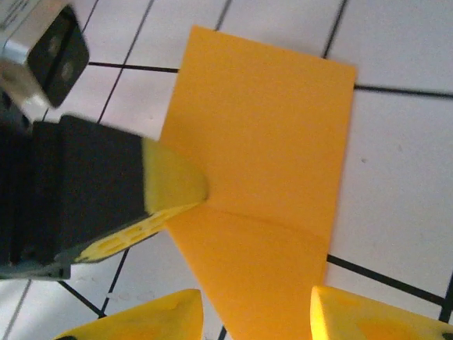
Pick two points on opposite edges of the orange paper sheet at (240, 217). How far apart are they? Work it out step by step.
Real span ~ 15.8 cm
Edges: (223, 319), (270, 46)
Span in pixels = sqrt((270 - 223)**2 + (319 - 46)**2) = 277 px
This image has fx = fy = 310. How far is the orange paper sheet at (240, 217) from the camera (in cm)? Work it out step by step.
Distance from the camera = focal length * real span / span in pixels = 310 * 15.8 / 277 = 17.7 cm
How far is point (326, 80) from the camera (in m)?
0.18
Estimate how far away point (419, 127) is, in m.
0.16
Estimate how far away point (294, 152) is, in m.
0.17
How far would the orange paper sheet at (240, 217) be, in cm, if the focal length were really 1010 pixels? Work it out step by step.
Distance from the camera = focal length * real span / span in pixels = 1010 * 15.8 / 277 = 57.6 cm
